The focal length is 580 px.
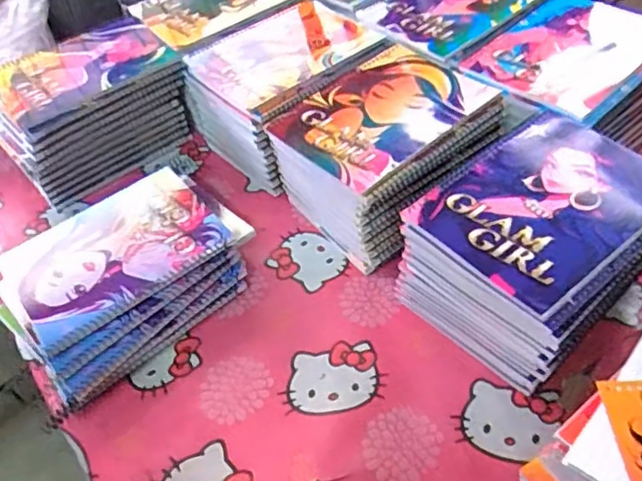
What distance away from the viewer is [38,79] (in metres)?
0.706

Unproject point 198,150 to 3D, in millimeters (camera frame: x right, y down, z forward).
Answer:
(-159, -117, 760)

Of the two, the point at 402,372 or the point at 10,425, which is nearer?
the point at 402,372

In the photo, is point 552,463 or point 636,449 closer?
point 636,449

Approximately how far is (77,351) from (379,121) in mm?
356

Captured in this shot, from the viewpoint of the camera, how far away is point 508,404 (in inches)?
19.83

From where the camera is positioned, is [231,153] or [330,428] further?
[231,153]

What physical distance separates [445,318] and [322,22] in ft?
1.363

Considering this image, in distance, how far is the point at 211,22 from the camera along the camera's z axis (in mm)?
749

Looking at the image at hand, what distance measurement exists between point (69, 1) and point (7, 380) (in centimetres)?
81.7

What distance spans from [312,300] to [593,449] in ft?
0.997

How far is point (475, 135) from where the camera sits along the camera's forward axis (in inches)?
23.23

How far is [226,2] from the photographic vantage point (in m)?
0.779

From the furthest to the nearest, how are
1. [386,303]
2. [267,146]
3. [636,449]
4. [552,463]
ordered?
1. [267,146]
2. [386,303]
3. [552,463]
4. [636,449]

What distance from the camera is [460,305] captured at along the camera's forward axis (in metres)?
0.504

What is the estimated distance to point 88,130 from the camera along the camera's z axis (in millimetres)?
682

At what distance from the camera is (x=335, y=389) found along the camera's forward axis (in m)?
0.528

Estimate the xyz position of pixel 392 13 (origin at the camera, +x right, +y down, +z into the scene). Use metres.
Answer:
(0.089, -0.282, 0.724)

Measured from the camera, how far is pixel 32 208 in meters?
0.720

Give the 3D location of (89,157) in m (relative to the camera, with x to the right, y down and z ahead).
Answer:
(-0.280, -0.101, 0.704)

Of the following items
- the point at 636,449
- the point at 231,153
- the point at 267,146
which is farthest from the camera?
the point at 231,153

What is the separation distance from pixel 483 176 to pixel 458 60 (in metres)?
0.193

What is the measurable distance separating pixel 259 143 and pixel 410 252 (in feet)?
0.742
